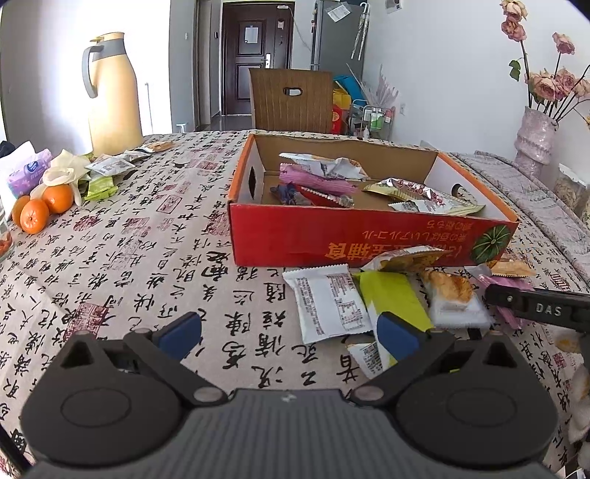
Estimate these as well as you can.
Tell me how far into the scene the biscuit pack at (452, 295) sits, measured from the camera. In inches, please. ~8.9 inches.
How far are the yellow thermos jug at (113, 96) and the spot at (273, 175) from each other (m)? ~0.437 metres.
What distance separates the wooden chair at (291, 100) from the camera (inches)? ~43.5 inches.
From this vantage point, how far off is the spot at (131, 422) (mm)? ~42 millimetres.
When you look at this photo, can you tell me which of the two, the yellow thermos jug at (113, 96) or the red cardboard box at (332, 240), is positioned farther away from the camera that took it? The yellow thermos jug.
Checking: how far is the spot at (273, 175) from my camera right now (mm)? ~433 millimetres.
